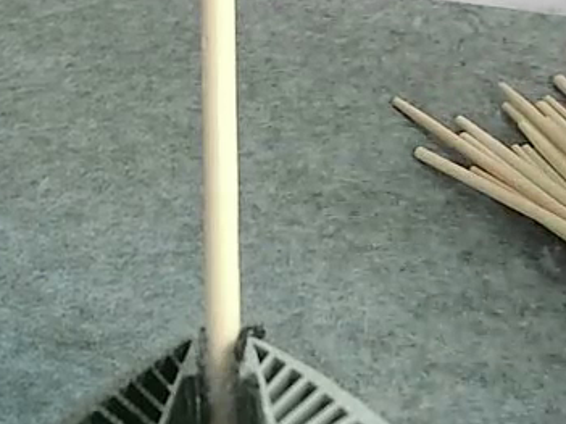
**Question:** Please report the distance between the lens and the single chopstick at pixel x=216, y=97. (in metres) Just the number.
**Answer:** 0.132

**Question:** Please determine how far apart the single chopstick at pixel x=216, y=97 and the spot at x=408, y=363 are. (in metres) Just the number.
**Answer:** 0.164

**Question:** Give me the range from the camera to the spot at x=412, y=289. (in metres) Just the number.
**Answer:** 0.292

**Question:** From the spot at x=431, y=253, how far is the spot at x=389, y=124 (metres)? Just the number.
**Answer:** 0.088

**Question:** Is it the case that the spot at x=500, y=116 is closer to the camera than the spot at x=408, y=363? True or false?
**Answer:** False

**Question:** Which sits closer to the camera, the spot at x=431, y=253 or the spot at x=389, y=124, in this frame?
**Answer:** spot at x=431, y=253

